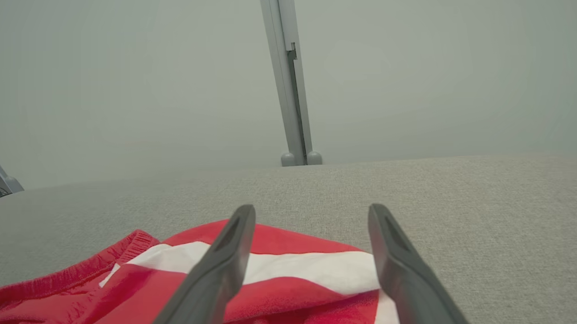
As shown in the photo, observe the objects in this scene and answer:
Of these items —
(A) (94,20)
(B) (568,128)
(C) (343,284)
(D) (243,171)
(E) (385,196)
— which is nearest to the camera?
(C) (343,284)

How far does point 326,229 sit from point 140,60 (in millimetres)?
676

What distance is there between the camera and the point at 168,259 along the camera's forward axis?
0.22 meters

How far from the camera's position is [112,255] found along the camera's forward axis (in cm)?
26.0

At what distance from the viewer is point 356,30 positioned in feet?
1.99

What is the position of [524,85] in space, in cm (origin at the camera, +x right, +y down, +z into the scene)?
(51.3, -16.8, 58.4)

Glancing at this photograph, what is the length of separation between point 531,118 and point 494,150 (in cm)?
10.2

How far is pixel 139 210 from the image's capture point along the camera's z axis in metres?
0.38

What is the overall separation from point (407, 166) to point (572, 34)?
0.50m

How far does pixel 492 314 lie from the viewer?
176mm

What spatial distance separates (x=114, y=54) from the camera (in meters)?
0.73

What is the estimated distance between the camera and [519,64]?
22.41 inches

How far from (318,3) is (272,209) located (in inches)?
18.69

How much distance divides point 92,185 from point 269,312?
1.557ft

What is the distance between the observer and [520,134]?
0.63 meters

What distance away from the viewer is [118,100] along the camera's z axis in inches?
30.95

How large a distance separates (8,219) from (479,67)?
0.89 meters

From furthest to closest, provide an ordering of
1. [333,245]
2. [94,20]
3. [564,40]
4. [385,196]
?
[94,20]
[564,40]
[385,196]
[333,245]

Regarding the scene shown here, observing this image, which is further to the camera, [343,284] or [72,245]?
[72,245]

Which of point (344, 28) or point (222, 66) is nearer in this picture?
point (344, 28)

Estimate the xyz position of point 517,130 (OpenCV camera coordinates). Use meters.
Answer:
(0.537, -0.077, 0.628)

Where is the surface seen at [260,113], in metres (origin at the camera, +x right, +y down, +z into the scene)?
(-0.072, -0.124, 0.737)
